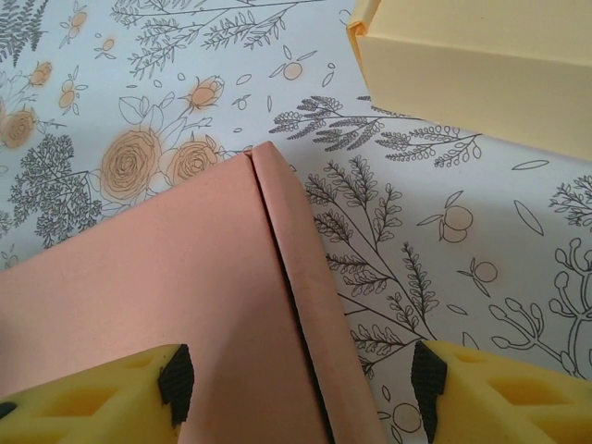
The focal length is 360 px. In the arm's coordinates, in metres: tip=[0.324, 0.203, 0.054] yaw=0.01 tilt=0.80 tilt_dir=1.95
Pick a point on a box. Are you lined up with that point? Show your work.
Box: pixel (213, 267)
Going straight down, the gripper lands at: (303, 359)
Gap right in the image: about -0.027 m
Gap up in the image: about 0.025 m
Image right, in the arm's axes = (cos(yaw), sin(yaw)) = (cos(0.01), sin(0.01)) = (1.000, 0.010)
Image up, in the arm's axes = (-sin(yaw), cos(yaw)) = (-0.010, 1.000)
Move = gap right * image right + gap up * image up = -0.027 * (1.000, 0.010) + 0.025 * (-0.010, 1.000) = (-0.027, 0.025) m
Target = tip + move = (0.324, 0.203) + (-0.027, 0.025) = (0.297, 0.228) m
Distance to move = sqrt((-0.027)^2 + 0.025^2) = 0.037 m
Lined up (within 0.02 m)? 0.037 >= 0.02, so no
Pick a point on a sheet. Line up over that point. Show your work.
Sheet: pixel (455, 230)
Going straight down, the gripper lands at: (303, 359)
Gap right in the image: about 0.043 m
Gap up in the image: about 0.041 m
Image right, in the arm's axes = (cos(yaw), sin(yaw)) = (cos(0.01), sin(0.01)) = (1.000, 0.010)
Image up, in the arm's axes = (-sin(yaw), cos(yaw)) = (-0.010, 1.000)
Move = gap right * image right + gap up * image up = 0.043 * (1.000, 0.010) + 0.041 * (-0.010, 1.000) = (0.043, 0.041) m
Target = tip + move = (0.324, 0.203) + (0.043, 0.041) = (0.367, 0.244) m
Distance to move = sqrt(0.043^2 + 0.041^2) = 0.059 m
Already lined up (within 0.02 m)? 0.059 >= 0.02, so no
